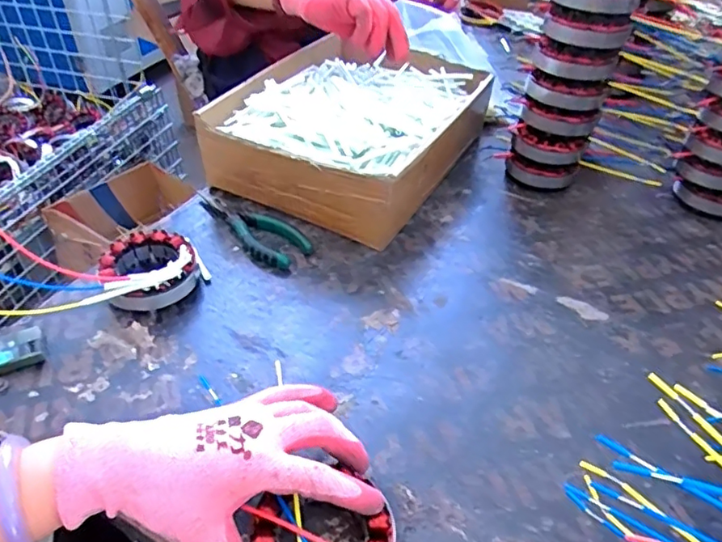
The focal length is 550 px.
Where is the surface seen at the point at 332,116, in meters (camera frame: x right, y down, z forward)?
(-0.030, -0.165, 0.590)

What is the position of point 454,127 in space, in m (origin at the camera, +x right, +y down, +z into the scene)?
(0.105, -0.160, 0.617)

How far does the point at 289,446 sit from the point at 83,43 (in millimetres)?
1362

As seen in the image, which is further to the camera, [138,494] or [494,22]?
[494,22]

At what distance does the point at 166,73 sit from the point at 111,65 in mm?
750

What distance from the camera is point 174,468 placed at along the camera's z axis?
0.30 meters

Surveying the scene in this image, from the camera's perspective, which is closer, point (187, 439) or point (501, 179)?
point (187, 439)

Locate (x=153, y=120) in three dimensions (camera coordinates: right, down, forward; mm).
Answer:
(-490, -354, 1300)

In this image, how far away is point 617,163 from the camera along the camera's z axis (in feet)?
2.26

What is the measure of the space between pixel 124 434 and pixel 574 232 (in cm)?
49.9

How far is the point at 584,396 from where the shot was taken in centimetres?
45.4

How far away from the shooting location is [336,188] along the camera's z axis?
1.777 ft

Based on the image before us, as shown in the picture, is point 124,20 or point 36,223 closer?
point 36,223

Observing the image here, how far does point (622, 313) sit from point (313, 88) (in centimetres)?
42.2

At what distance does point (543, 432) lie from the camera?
1.400ft

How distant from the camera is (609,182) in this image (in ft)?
2.25

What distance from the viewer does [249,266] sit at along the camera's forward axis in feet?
1.79

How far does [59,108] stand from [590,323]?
136.1 centimetres

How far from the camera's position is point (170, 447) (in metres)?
0.31

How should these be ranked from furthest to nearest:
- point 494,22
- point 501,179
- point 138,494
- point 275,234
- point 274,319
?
point 494,22, point 501,179, point 275,234, point 274,319, point 138,494

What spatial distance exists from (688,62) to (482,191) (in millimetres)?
258

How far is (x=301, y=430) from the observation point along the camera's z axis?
335 mm

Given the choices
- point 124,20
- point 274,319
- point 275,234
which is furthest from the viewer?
point 124,20
